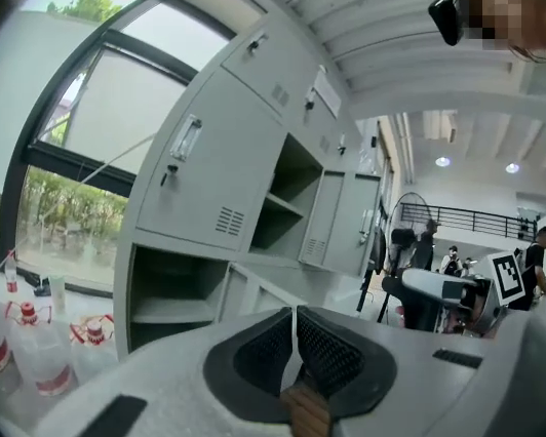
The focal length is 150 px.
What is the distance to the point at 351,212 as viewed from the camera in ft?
1.839

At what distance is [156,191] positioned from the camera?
291 millimetres

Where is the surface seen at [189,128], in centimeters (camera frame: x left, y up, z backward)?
(19.3, 20.6, -31.5)

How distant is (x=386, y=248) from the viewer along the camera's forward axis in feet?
7.772

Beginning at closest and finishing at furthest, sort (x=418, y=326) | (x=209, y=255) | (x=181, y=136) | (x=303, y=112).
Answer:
1. (x=418, y=326)
2. (x=181, y=136)
3. (x=209, y=255)
4. (x=303, y=112)

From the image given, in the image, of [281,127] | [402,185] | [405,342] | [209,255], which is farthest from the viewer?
[402,185]

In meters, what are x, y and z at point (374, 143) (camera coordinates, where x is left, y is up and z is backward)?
(-1.704, 1.343, -2.238)

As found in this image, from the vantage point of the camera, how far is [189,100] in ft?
0.988

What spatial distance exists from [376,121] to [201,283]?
370.0 cm

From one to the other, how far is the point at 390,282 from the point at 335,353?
0.551ft

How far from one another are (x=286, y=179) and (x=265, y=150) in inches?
15.55

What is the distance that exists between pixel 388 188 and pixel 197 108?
6367 mm

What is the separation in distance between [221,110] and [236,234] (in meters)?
0.329

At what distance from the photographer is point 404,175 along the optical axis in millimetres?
5141

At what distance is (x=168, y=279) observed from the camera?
1.968 feet

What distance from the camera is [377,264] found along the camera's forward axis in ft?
6.478

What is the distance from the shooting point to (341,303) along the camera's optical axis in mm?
797

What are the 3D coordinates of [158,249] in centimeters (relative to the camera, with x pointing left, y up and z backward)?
(25.7, -6.5, -30.7)

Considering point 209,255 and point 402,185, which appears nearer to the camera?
point 209,255

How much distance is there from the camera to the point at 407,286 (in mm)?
128

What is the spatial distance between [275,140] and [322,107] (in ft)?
1.191

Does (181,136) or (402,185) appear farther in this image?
(402,185)
